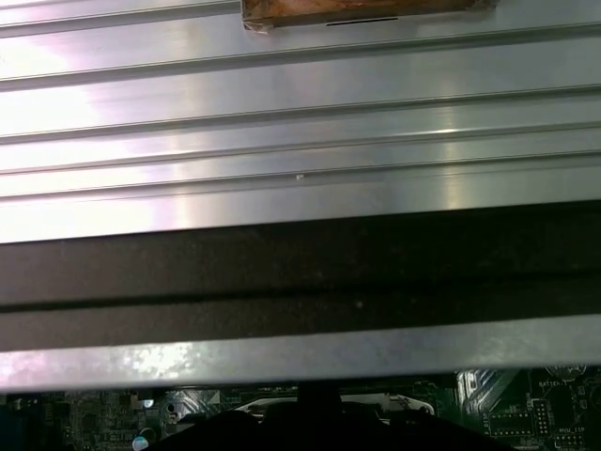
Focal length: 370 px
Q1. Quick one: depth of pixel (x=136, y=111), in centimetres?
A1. Looks like 23.7 centimetres.

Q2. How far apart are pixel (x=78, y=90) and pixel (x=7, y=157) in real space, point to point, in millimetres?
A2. Close to 64 millimetres.

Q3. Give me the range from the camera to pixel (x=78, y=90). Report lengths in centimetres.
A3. Looks like 24.1 centimetres.

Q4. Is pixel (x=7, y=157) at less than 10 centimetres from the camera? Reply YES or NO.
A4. NO

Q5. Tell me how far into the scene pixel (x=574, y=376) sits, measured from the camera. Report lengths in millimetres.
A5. Its depth is about 175 millimetres.

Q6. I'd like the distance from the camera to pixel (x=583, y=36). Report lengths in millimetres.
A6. About 223 millimetres from the camera.

